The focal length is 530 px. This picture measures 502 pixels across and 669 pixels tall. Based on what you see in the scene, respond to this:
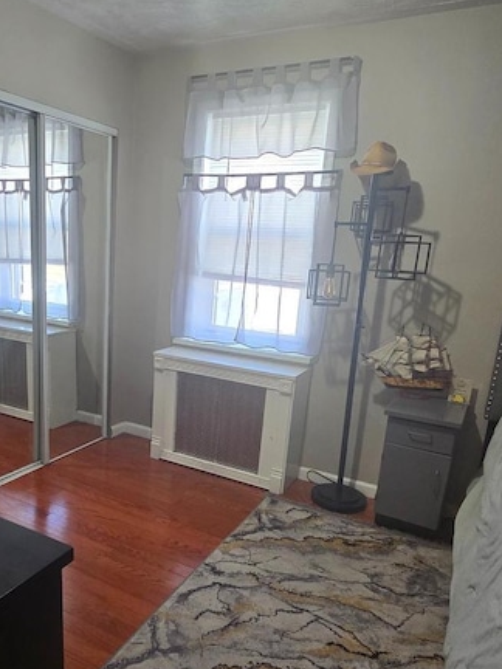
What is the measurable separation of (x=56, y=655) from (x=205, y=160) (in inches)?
113

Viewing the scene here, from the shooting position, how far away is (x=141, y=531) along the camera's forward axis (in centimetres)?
252

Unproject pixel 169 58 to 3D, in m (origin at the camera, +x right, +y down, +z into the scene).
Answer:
(-0.54, -1.70, 3.39)

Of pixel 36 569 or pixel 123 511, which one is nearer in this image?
pixel 36 569

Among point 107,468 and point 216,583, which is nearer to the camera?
point 216,583

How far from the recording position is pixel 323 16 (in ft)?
9.66

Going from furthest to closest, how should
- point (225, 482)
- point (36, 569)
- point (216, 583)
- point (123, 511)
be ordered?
point (225, 482) → point (123, 511) → point (216, 583) → point (36, 569)

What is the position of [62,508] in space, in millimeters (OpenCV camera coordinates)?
(-1024, 945, 2648)

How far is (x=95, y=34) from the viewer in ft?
10.3

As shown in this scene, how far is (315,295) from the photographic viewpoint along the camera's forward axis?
3126mm

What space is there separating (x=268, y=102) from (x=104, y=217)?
1.24 metres

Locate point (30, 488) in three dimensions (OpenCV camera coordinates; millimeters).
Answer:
(-1294, 902, 2839)

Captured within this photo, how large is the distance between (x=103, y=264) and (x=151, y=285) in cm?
36

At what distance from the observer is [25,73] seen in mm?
2702

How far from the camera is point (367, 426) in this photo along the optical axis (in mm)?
3208

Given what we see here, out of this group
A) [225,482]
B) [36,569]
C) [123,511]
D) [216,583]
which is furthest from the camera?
[225,482]

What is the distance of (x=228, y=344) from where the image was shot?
11.2 ft

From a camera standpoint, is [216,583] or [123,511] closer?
[216,583]

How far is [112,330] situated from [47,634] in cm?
278

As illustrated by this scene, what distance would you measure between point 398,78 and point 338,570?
8.09 ft

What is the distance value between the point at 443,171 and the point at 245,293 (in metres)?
1.21

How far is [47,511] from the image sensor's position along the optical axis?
8.52 ft

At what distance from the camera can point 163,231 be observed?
3.53 metres
